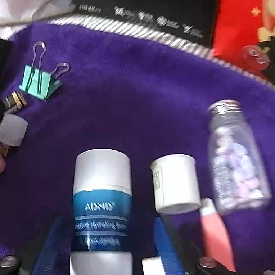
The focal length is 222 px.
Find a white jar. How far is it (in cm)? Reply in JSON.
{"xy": [176, 184], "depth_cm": 12.6}
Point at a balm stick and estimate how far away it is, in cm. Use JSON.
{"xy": [102, 213], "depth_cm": 11.6}
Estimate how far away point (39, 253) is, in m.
0.081
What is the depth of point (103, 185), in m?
0.123
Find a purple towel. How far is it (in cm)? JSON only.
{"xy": [140, 90], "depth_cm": 19.6}
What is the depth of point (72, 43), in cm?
21.7
